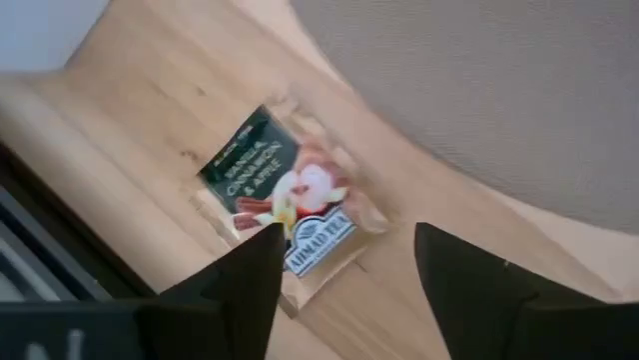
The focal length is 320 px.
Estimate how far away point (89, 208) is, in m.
0.16
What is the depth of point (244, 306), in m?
0.07
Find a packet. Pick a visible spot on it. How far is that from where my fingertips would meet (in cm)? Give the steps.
Where the fingertips would meet: pixel (352, 239), depth ≈ 11.0 cm
Packet: pixel (281, 176), depth ≈ 14.2 cm
Forward = object depth − fingertip depth = 14.2 − 11.0 = 3.2 cm
Right of the fingertips ≈ -2.8 cm
Down from the fingertips ≈ -2.2 cm
Straight-line distance = √(forward² + right² + down²) = √(3.2² + (-2.8)² + (-2.2)²) = 4.8 cm
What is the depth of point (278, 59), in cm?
14.2
